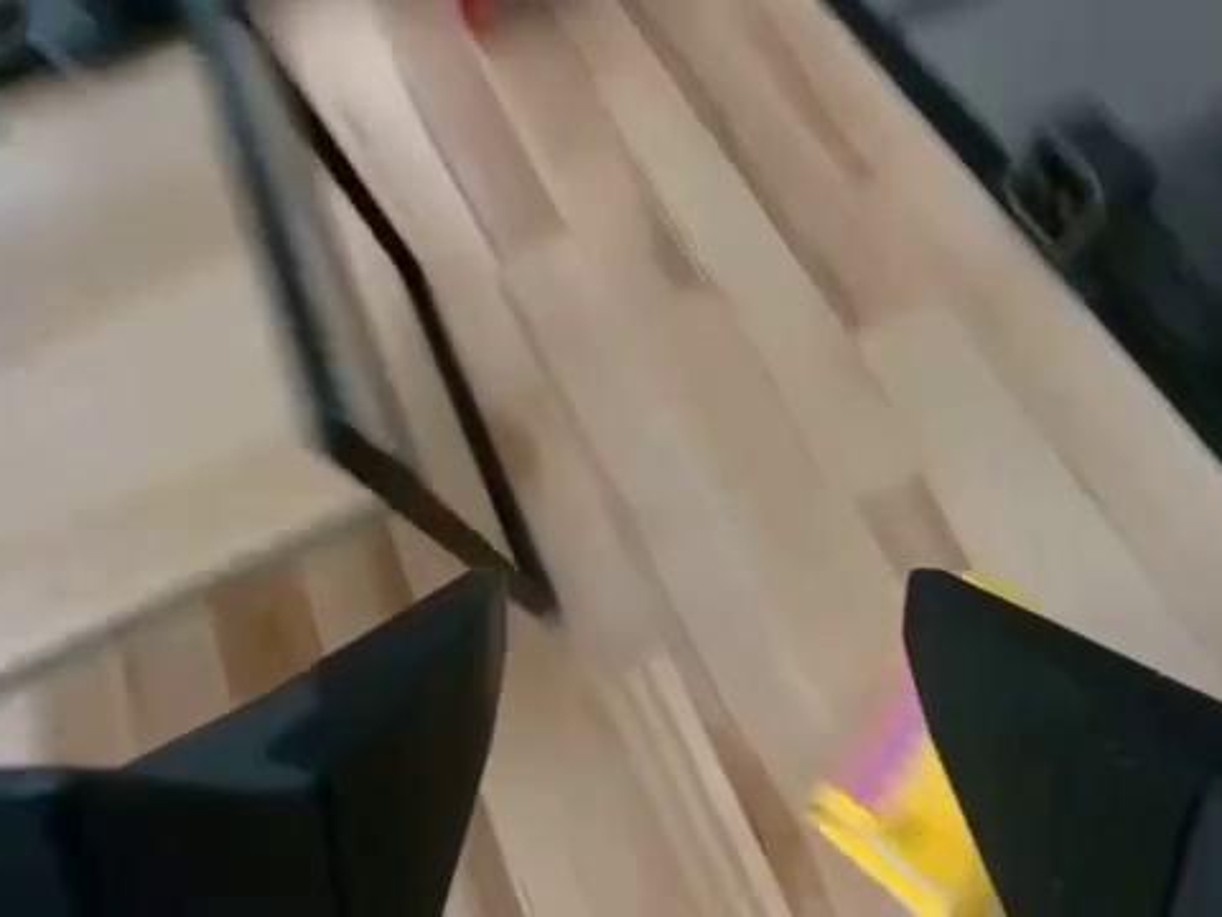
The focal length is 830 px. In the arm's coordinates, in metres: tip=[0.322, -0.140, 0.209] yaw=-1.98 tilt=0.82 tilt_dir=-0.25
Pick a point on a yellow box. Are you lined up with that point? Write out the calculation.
Yellow box: at (920, 813)
Spot straight below the gripper: (775, 774)
Offset right in the image ≈ 0.035 m
Offset up in the image ≈ -0.021 m
Image right, in the arm's axes = (cos(yaw), sin(yaw)) = (cos(-1.98), sin(-1.98)) = (-0.398, -0.917)
Image up, in the arm's axes = (-sin(yaw), cos(yaw)) = (0.917, -0.398)
Move = offset right · image right + offset up · image up = 0.035 · (-0.398, -0.917) + (-0.021) · (0.917, -0.398) = (-0.033, -0.024) m
Target = tip + move = (0.322, -0.140) + (-0.033, -0.024) = (0.289, -0.164) m
Length of the move = √((-0.033)² + (-0.024)²) = 0.041 m
Lined up (within 0.02 m)? 0.041 ≥ 0.02, so no
